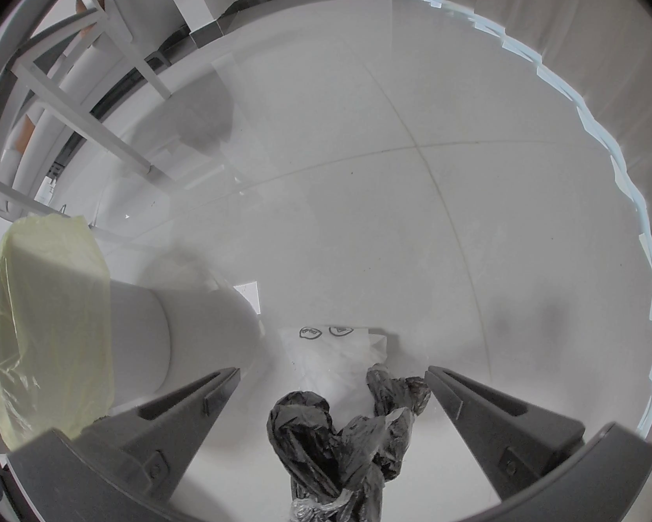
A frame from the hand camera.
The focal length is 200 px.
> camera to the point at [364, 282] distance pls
0.227 metres
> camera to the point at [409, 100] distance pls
0.288 metres
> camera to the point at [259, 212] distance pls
0.273 metres
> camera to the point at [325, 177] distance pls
0.269 metres
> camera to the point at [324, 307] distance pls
0.227 metres
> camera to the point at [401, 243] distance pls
0.231 metres
